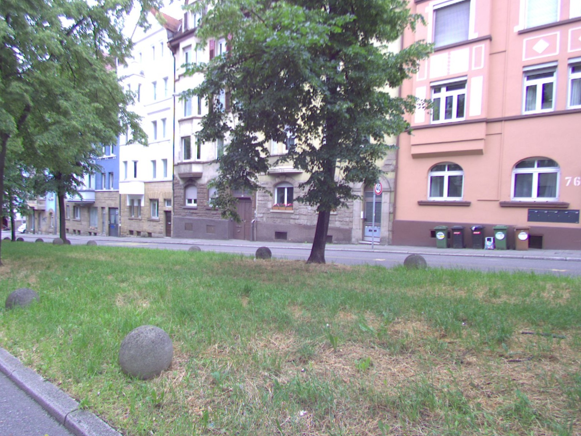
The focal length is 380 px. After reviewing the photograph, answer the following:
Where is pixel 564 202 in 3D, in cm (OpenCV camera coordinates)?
(988, -52, 1474)

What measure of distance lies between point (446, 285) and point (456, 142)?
11825mm

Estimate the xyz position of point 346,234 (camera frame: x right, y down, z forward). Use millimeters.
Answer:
(2840, 845, 19909)

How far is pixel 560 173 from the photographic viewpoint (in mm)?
15006

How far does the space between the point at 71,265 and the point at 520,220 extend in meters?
16.0

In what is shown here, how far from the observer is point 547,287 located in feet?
19.5

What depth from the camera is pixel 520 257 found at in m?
13.4

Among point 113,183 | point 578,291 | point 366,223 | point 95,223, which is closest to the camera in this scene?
point 578,291

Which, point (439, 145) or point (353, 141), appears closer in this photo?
point (353, 141)

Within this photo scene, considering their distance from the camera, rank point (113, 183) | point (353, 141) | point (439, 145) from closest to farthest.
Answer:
1. point (353, 141)
2. point (439, 145)
3. point (113, 183)

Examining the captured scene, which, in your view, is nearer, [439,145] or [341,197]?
[341,197]

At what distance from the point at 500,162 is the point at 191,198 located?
20.2 metres

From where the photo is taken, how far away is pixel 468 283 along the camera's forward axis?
6.48 metres

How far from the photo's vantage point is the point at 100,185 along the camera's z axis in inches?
1460

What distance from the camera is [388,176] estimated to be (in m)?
7.27

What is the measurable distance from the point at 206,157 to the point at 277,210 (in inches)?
297

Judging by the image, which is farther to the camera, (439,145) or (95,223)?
(95,223)

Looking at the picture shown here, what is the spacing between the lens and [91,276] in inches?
301

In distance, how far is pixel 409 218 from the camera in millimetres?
18168

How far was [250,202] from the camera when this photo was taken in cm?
2488

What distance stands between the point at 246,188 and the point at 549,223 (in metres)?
12.5

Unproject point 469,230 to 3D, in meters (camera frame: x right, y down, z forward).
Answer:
(7.34, 0.49, 16.48)

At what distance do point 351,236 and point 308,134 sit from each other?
1284cm
